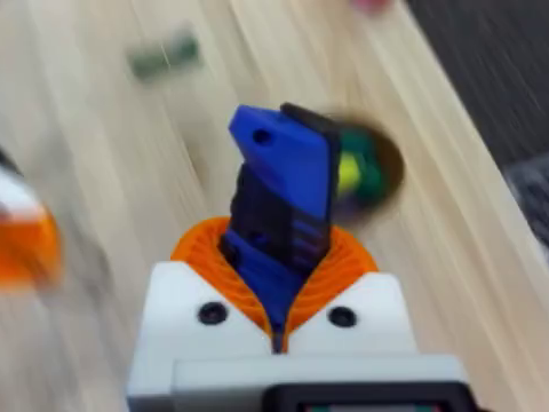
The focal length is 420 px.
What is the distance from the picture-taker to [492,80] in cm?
186.5

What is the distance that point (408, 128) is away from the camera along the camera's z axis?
23.59 inches

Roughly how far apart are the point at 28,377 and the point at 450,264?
0.515 m

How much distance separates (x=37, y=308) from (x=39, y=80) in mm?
289

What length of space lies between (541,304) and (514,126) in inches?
59.32

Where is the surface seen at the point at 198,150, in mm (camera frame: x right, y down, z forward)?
(-99, -72, 540)

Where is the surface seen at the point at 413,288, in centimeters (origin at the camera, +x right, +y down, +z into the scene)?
(17.7, 10.6, 53.8)

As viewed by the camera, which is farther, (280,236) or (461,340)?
(461,340)

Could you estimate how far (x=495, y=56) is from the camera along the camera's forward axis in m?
1.899

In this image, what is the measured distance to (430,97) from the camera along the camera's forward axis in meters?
0.620

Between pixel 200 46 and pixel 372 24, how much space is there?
0.875ft

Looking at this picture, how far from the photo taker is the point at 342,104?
59.3 centimetres

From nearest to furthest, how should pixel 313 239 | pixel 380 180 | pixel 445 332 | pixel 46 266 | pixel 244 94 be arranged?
pixel 313 239, pixel 46 266, pixel 380 180, pixel 445 332, pixel 244 94

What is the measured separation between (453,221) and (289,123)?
478 millimetres

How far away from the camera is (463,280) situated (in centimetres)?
55.3

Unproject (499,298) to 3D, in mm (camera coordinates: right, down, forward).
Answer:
(294, 121, 556)

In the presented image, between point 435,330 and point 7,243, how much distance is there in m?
0.475

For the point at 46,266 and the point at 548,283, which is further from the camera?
the point at 548,283

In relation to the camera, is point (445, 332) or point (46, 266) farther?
point (445, 332)

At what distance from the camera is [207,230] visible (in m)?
0.176

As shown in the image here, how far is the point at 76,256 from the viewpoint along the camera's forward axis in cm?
47.9

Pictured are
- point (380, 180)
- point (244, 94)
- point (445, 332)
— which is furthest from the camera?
point (244, 94)

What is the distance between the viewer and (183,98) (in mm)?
558
